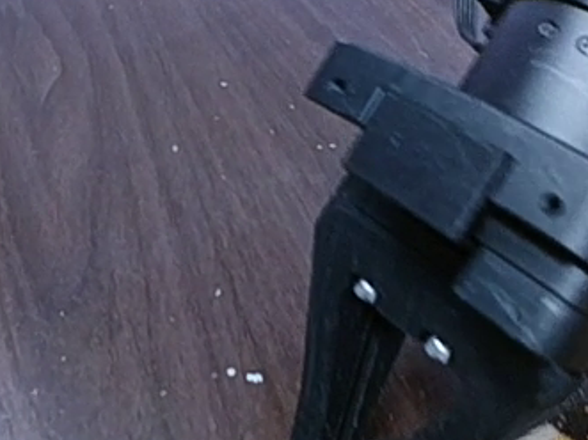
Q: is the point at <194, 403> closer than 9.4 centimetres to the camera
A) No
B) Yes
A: A
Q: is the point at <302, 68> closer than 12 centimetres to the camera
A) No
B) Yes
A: A
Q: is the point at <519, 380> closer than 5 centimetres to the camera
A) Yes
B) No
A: B
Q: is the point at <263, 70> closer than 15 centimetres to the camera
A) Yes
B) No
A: B
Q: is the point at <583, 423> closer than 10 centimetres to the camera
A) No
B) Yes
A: A
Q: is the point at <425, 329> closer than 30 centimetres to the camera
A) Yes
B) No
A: A
